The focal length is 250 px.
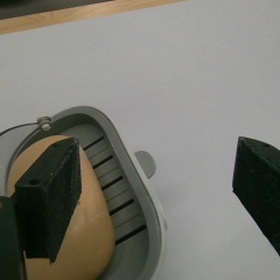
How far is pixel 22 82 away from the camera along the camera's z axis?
0.870 ft

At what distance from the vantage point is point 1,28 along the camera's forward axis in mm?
346

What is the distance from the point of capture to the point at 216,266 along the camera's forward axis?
175 mm

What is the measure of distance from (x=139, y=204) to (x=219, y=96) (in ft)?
0.581

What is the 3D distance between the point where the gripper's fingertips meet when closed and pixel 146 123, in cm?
13.6

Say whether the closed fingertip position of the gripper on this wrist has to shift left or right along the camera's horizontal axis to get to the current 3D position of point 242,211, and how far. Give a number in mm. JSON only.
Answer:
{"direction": "right", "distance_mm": 75}

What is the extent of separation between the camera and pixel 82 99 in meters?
0.258

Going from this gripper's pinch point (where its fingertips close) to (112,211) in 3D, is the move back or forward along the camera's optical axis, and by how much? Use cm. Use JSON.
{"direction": "forward", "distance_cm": 4.2}

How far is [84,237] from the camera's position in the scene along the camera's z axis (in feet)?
0.440

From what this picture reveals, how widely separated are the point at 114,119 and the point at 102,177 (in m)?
0.092

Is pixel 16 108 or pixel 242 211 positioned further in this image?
pixel 16 108

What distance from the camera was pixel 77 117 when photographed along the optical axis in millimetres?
182

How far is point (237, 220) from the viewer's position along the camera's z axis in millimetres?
196

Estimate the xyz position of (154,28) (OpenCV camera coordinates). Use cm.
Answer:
(2.0, -15.6, 35.4)

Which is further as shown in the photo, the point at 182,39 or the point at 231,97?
the point at 182,39

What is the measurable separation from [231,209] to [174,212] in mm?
46

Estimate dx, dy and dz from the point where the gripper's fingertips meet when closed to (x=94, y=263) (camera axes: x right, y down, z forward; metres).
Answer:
(-0.030, 0.059, 0.022)

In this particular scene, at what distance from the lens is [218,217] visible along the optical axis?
197mm

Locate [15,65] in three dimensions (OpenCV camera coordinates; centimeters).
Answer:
(-14.1, -8.4, 28.0)

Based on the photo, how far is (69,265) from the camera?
0.433 ft

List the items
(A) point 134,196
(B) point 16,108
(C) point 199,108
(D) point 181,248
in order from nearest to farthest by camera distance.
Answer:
(A) point 134,196 → (D) point 181,248 → (B) point 16,108 → (C) point 199,108

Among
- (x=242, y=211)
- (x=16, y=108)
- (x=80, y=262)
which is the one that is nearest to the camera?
(x=80, y=262)

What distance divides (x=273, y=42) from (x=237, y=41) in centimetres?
5.3

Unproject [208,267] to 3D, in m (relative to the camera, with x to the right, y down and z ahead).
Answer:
(0.047, 0.087, 0.174)

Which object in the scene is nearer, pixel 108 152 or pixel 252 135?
pixel 108 152

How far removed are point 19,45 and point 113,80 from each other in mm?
130

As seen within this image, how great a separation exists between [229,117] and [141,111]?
0.090 meters
